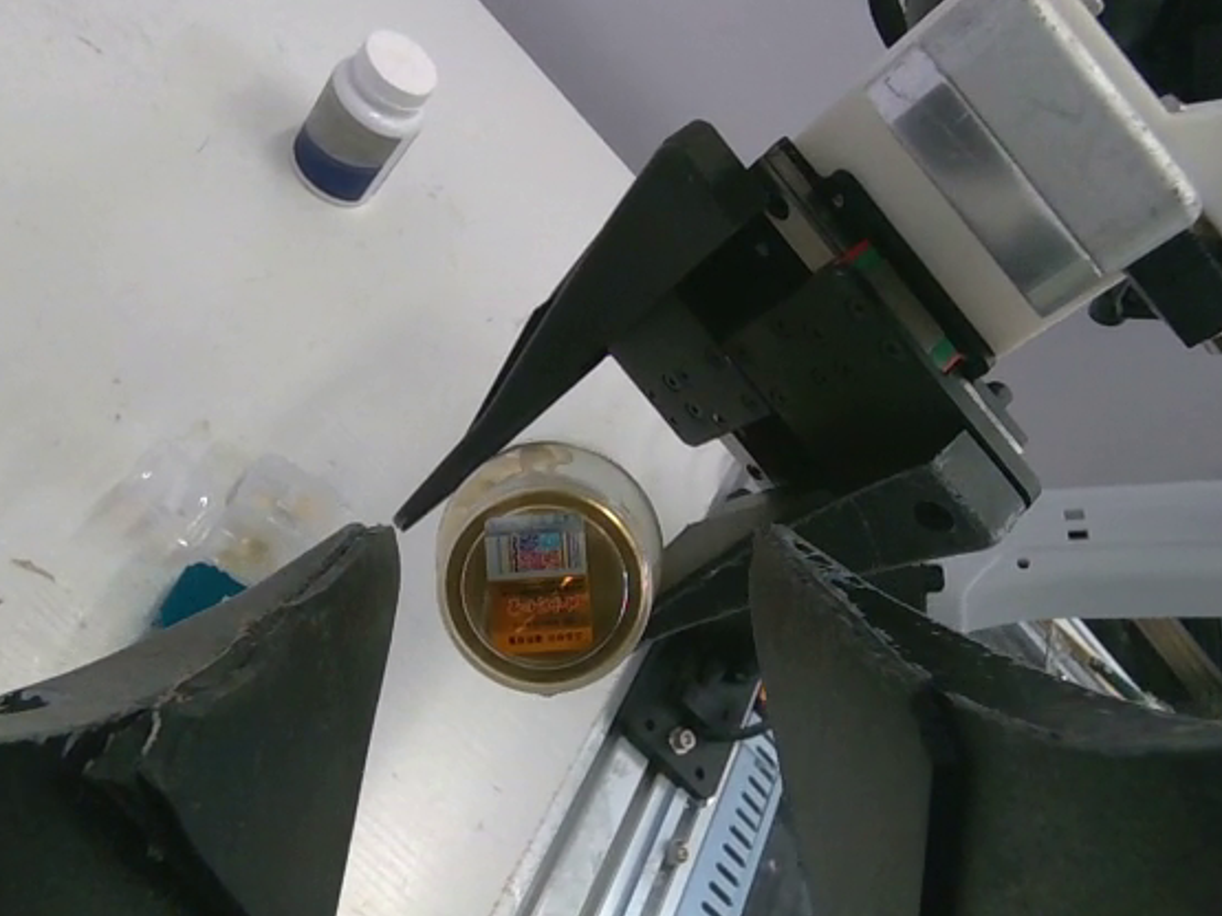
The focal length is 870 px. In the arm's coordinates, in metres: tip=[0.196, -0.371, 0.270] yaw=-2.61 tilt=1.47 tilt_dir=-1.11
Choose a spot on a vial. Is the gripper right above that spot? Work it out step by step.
Vial: at (359, 128)
Where the gripper would land: (537, 559)
Error right in the picture ≈ -0.004 m
Error up in the picture ≈ 0.290 m
Picture right, in the arm's axes = (cos(yaw), sin(yaw)) = (cos(-2.61), sin(-2.61)) = (-0.862, -0.507)
Picture up, in the arm's axes = (-sin(yaw), cos(yaw)) = (0.507, -0.862)
Move = error right × picture right + error up × picture up = -0.004 × (-0.862, -0.507) + 0.290 × (0.507, -0.862) = (0.150, -0.248) m
New position = tip + move = (0.196, -0.371) + (0.150, -0.248) = (0.346, -0.619) m
Length of the move = √(0.150² + (-0.248)²) = 0.290 m
Lined up (within 0.02 m)? 0.290 ≥ 0.02, so no
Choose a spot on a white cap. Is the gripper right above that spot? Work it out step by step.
White cap: at (388, 73)
Where the gripper would land: (537, 559)
Error right in the picture ≈ -0.005 m
Error up in the picture ≈ 0.300 m
Picture right, in the arm's axes = (cos(yaw), sin(yaw)) = (cos(-2.61), sin(-2.61)) = (-0.862, -0.507)
Picture up, in the arm's axes = (-sin(yaw), cos(yaw)) = (0.507, -0.862)
Move = error right × picture right + error up × picture up = -0.005 × (-0.862, -0.507) + 0.300 × (0.507, -0.862) = (0.156, -0.256) m
New position = tip + move = (0.196, -0.371) + (0.156, -0.256) = (0.352, -0.627) m
Length of the move = √(0.156² + (-0.256)²) = 0.300 m
Lined up (within 0.02 m)? 0.300 ≥ 0.02, so no
